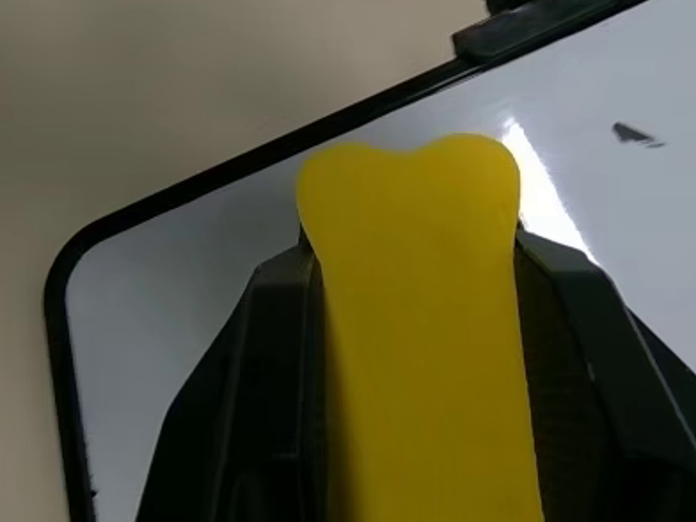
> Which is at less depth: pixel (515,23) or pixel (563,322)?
pixel (563,322)
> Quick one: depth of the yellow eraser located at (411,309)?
9.1 cm
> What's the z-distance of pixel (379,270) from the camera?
9.2 cm
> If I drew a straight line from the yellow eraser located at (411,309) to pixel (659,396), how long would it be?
3.3 cm
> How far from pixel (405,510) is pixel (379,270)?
2.9 cm
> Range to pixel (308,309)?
8.1 cm
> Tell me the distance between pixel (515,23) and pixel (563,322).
7.2 cm
